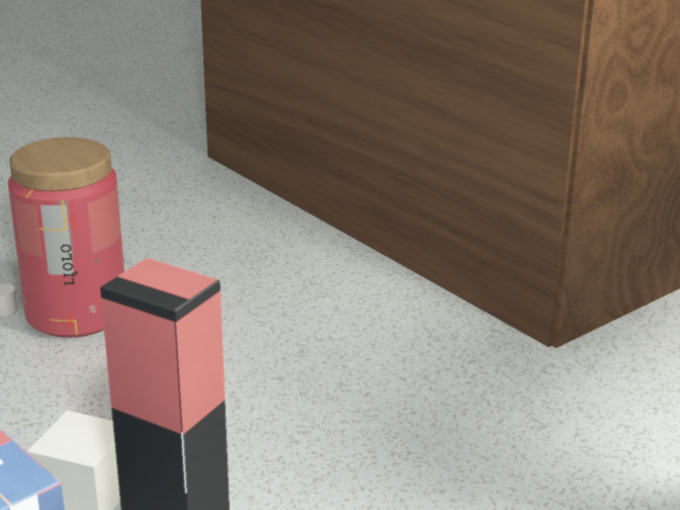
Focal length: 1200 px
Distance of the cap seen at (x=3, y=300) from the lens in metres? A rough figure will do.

0.97m.

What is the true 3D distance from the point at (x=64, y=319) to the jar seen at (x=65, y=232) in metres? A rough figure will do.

0.08m.

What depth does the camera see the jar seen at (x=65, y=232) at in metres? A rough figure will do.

0.90m.

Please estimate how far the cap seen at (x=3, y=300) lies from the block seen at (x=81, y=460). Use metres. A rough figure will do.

0.28m.

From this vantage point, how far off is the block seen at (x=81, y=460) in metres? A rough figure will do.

0.73m.

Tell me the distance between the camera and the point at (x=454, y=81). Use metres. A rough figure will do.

0.94m.

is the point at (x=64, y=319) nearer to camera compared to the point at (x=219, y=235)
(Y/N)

Y.

